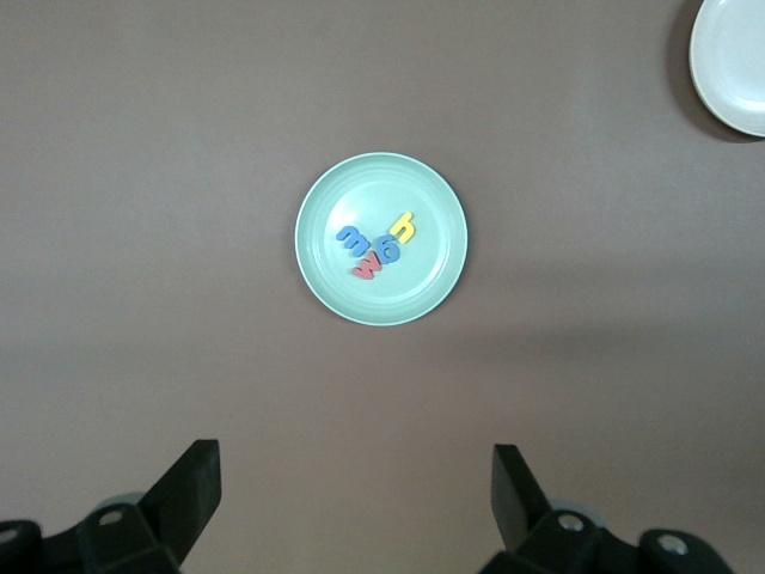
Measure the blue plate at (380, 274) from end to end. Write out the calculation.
True size ~ 20.1 cm
Opposite edges: (381, 152), (381, 325)
Apparent size = 325 - 152 = 173 px
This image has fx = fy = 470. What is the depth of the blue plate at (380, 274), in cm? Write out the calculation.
Distance = focal length * true size / apparent size = 470 * 20.1 / 173 = 54.6 cm
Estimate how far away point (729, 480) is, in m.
0.596
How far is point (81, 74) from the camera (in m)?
0.540
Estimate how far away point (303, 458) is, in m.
0.602
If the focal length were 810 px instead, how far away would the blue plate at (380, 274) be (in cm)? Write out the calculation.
Distance = focal length * true size / apparent size = 810 * 20.1 / 173 = 94.1 cm
